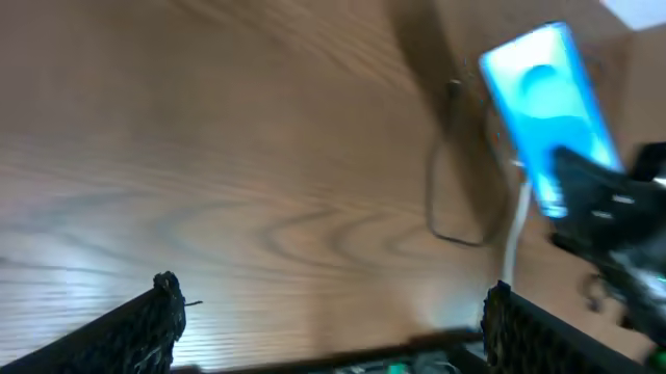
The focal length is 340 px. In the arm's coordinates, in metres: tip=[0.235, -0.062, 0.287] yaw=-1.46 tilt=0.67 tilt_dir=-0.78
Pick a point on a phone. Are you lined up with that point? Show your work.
Phone: at (541, 114)
Where the gripper would land, going straight down: (182, 204)
Gap right in the picture: about 0.246 m
Gap up in the picture: about 0.086 m
Picture right, in the arm's axes = (cos(yaw), sin(yaw)) = (cos(-1.46), sin(-1.46)) = (0.111, -0.994)
Picture up, in the arm's axes = (-sin(yaw), cos(yaw)) = (0.994, 0.111)
Move = gap right * picture right + gap up * picture up = 0.246 * (0.111, -0.994) + 0.086 * (0.994, 0.111) = (0.113, -0.235) m
New position = tip + move = (0.235, -0.062) + (0.113, -0.235) = (0.348, -0.297) m
Distance to move = sqrt(0.113^2 + (-0.235)^2) = 0.261 m
Lined up (within 0.02 m)? 0.261 >= 0.02, so no
